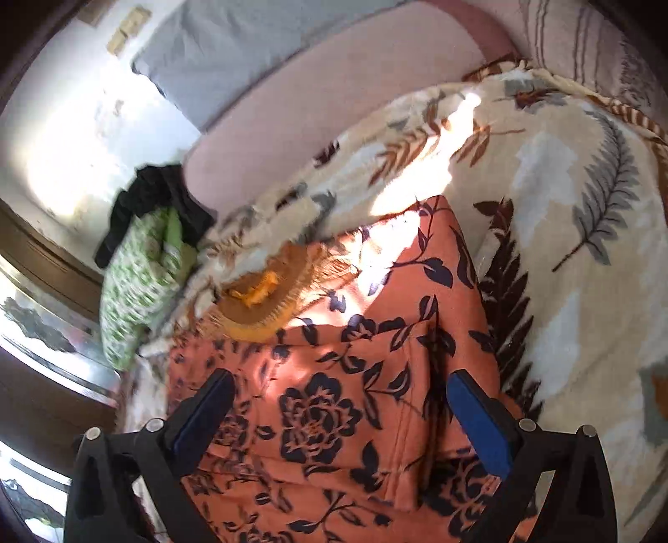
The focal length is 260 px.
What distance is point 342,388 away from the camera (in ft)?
0.554

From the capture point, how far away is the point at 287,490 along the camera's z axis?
155mm

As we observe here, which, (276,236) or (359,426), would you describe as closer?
(359,426)

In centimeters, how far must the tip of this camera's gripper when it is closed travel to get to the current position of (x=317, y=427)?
6.8

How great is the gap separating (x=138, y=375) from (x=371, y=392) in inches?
28.54

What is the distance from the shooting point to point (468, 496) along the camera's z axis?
97 millimetres

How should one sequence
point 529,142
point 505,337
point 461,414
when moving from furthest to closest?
1. point 529,142
2. point 505,337
3. point 461,414

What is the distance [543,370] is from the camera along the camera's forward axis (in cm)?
11.3

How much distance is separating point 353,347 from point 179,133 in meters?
0.787

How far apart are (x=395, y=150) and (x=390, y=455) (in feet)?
1.063

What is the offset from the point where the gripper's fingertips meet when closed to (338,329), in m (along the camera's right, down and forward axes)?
(-0.002, -0.008, 0.079)

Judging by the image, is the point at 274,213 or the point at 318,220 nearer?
the point at 318,220

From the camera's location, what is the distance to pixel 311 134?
363 millimetres

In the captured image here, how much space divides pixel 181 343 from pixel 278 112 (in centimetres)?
42.9

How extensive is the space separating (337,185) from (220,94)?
377 mm

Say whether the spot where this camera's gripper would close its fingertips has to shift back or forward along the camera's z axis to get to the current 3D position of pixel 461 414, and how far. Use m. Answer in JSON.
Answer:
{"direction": "back", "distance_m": 0.042}

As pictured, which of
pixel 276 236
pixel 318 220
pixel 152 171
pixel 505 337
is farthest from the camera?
pixel 152 171

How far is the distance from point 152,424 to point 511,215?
243 millimetres

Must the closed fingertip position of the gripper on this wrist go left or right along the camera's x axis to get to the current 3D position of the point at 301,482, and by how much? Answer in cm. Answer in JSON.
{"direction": "left", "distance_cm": 2.7}

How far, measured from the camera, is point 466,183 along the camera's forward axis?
0.663 ft

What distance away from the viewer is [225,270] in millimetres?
417

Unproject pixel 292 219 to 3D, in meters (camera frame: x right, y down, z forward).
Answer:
(-0.067, -0.106, 0.352)

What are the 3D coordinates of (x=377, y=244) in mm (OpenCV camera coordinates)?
(35, -45, 228)

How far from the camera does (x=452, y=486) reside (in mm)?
106

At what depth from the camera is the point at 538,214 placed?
0.149 m

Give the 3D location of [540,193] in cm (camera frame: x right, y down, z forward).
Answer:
(16.6, -8.2, 15.0)

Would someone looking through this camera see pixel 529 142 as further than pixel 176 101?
No
